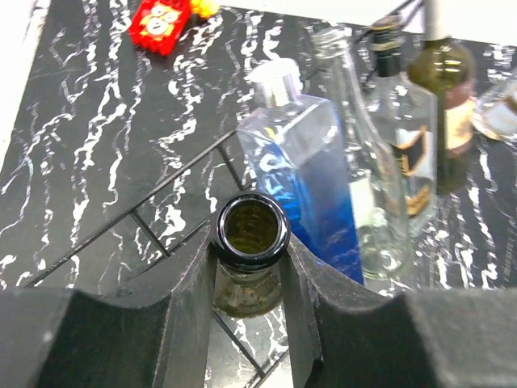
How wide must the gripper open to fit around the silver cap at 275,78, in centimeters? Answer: 3.2 centimeters
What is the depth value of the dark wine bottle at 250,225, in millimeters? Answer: Maybe 141 millimeters.
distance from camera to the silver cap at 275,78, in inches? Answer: Maybe 8.2 inches.
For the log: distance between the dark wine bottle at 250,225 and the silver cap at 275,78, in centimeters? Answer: Looks like 11.4 centimeters.
